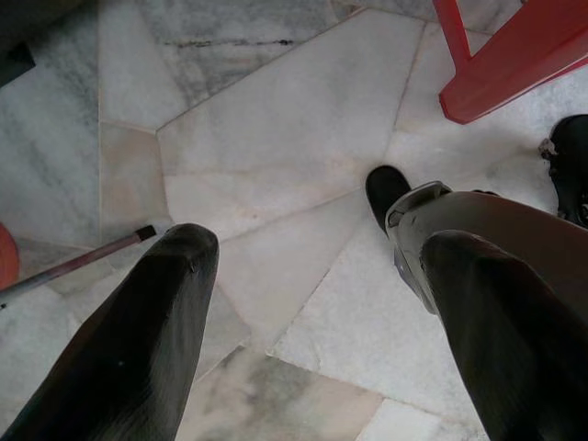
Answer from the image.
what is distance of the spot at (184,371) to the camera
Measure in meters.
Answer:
0.076 meters
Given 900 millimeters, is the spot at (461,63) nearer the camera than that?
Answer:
yes
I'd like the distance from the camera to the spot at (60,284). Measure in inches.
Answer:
29.6 inches
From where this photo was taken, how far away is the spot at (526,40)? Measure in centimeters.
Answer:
31.7 centimeters
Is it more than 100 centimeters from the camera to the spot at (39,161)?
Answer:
no
